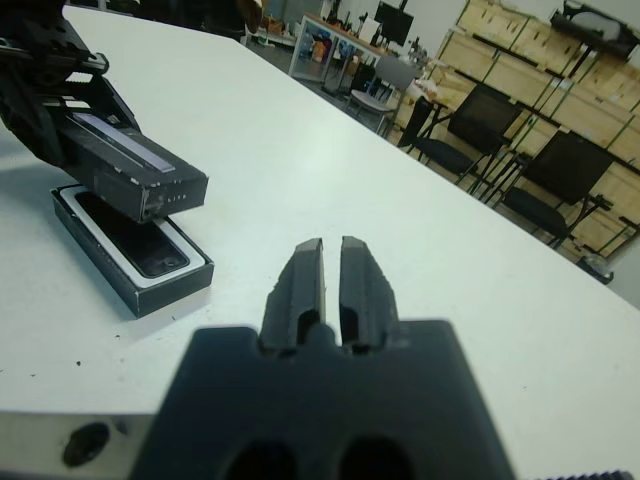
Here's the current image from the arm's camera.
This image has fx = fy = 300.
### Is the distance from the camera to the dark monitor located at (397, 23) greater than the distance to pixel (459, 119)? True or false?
True

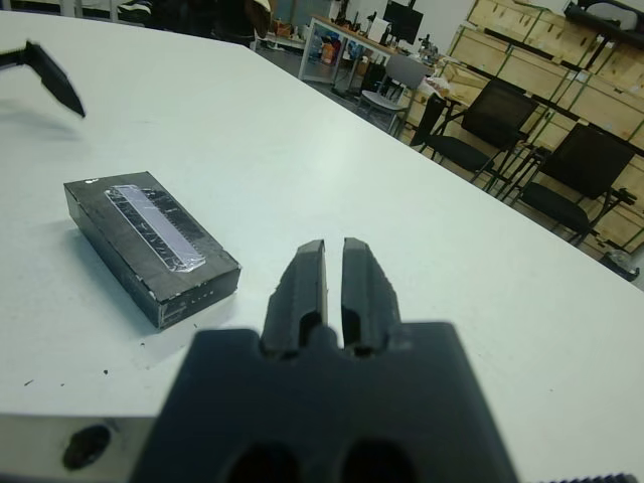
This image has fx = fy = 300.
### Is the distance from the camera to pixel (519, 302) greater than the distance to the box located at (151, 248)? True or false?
True

